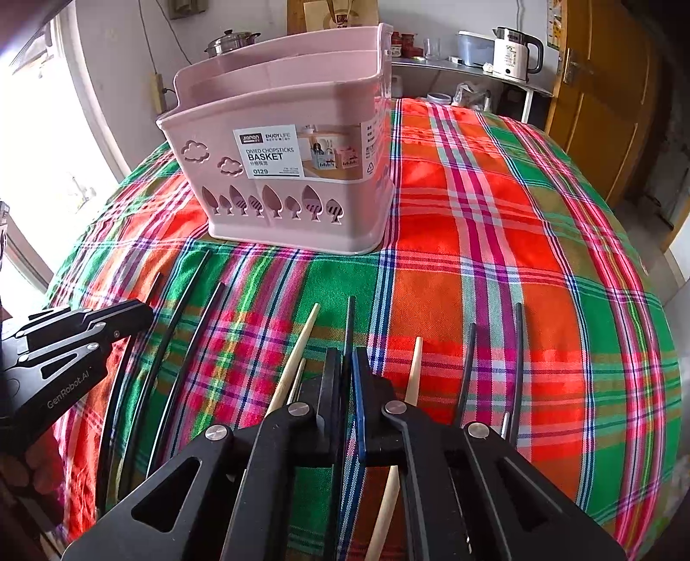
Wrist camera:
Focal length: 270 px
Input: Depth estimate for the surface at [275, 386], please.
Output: 128 mm.
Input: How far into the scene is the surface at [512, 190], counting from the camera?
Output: 203 mm.
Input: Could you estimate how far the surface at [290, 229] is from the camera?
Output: 176 mm.
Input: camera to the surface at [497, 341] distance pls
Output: 128 mm.
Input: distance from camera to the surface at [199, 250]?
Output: 189 mm.
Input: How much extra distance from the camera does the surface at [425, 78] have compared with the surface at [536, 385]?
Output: 898 mm.
